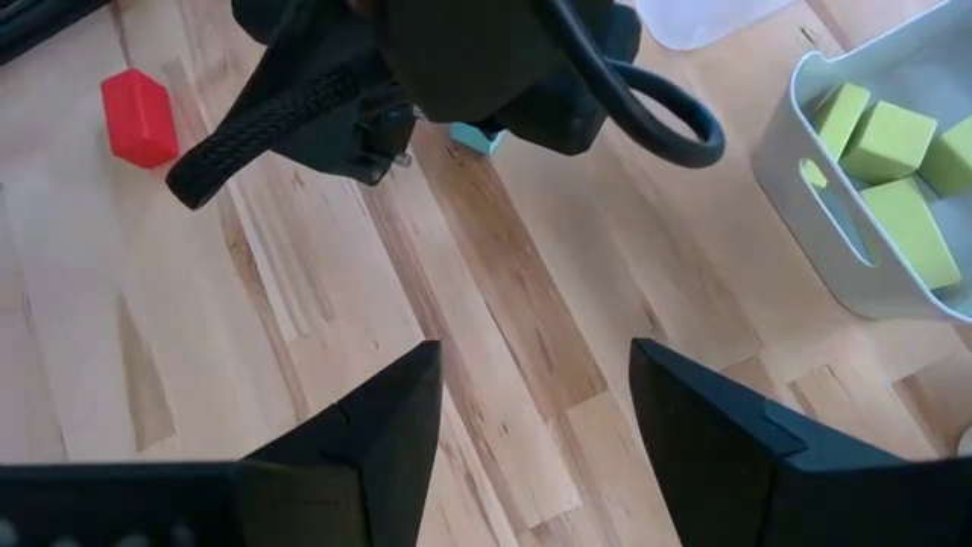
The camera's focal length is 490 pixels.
Input: In the camera image, with column numbers increasing rightward, does the yellow-green rectangular block at [946, 166] have a larger or smaller column number than the gripper? Format: JSON
Output: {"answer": "larger"}
Input: Would moving the yellow-green cube at [896, 199] a bit to the right, as the camera sees it, bring it sideways closer to the teal block at [471, 139]? Format: JSON
Output: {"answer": "no"}
Input: To narrow the gap between the red block at [143, 142] and the teal block at [471, 139] by nudging only the teal block at [471, 139], which side of the teal block at [471, 139] do you touch, left or right, in the camera's view? Format: JSON
Output: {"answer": "right"}
Input: Tap the yellow-green cube at [896, 199] on its right side, camera view. Does the yellow-green cube at [896, 199] end up closer or farther, relative to the red block at [143, 142]? Format: JSON
Output: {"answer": "closer"}
